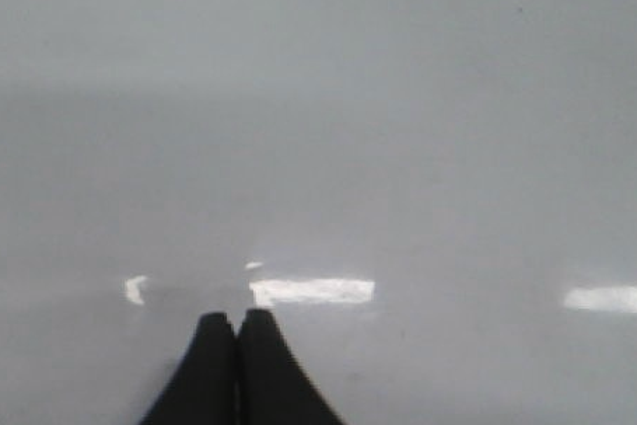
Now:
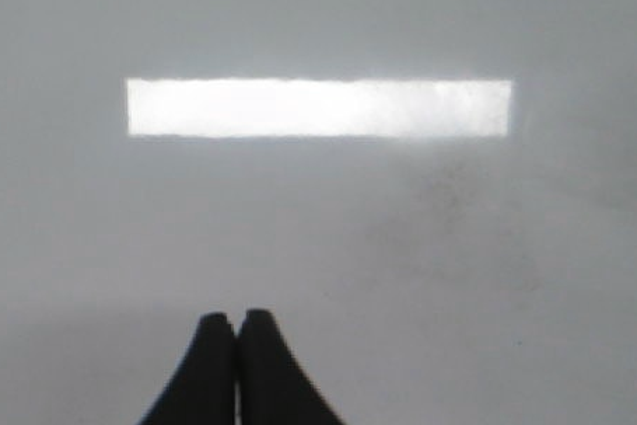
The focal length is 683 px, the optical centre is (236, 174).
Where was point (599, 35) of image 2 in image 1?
out of view
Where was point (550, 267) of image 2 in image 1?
out of view
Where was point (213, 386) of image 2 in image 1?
on the gripper
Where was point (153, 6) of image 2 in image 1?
out of view
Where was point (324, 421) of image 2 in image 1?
on the gripper
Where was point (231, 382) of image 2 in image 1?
on the gripper
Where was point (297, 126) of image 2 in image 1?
out of view
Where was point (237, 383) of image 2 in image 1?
on the gripper
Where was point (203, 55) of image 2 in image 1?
out of view
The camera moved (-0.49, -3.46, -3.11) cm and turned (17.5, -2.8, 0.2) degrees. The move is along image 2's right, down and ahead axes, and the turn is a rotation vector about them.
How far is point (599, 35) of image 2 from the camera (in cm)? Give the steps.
Match in image 1: out of view, so can't triangulate
Estimated depth ≈ 21.7 cm
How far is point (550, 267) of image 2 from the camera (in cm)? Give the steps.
Match in image 1: out of view, so can't triangulate
Estimated depth ≈ 19.1 cm
